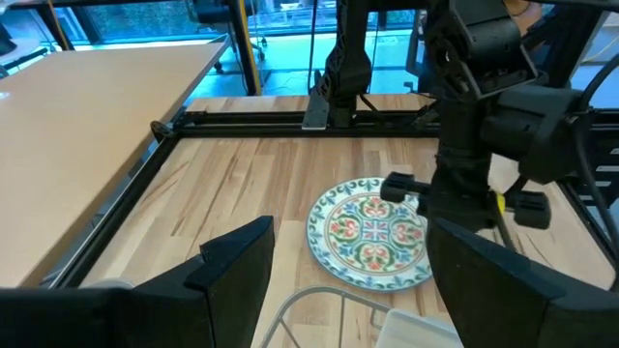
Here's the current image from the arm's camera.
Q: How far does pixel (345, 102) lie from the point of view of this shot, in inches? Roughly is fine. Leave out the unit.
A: 25
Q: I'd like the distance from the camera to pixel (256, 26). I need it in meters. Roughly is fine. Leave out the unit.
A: 2.95
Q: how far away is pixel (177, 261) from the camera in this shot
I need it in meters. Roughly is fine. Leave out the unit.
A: 0.47
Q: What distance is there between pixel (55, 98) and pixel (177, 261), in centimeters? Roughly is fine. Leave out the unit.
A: 82
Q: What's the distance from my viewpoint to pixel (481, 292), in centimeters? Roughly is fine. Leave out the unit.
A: 7
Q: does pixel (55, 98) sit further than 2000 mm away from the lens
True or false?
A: False.
